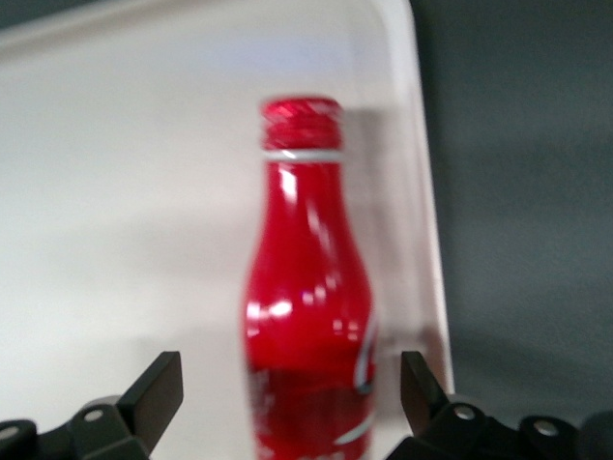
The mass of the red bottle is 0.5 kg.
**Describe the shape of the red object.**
A bottle with a narrow neck and curved sides

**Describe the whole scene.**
A shiny red bottle with a red cap is in a white or beige tray, which is on a dark grey surface. Two black gripper fingers reach in from the bottom corners of the view. The image is somewhat blurry.

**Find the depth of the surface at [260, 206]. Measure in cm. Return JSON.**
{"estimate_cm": 17.0}

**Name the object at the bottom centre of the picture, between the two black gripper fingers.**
A red bottle

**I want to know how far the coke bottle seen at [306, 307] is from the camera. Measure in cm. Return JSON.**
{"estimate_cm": 13.6}

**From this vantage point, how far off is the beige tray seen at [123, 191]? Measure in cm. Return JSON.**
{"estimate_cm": 18.3}

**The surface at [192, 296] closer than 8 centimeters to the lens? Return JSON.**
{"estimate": false}

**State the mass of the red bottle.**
0.5 kg

